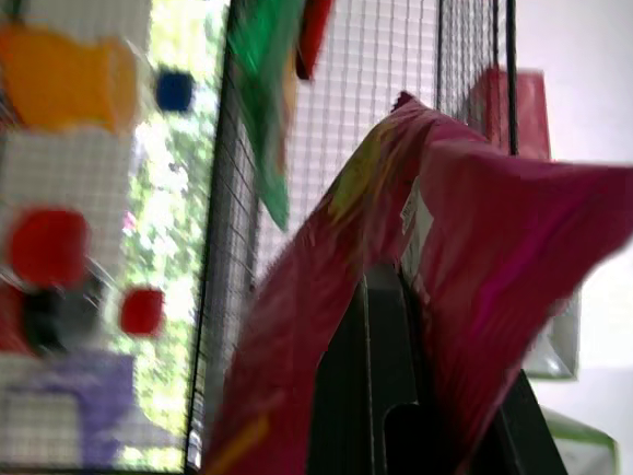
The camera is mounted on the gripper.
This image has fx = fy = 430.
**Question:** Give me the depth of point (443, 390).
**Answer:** 2.5 inches

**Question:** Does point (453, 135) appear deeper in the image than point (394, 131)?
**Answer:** no

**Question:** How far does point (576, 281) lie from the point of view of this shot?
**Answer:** 2.3 inches

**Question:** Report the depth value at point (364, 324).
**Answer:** 2.8 inches

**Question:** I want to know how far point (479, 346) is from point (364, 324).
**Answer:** 0.7 inches

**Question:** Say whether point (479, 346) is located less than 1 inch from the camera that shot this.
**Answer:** no

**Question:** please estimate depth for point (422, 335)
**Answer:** 2.8 inches

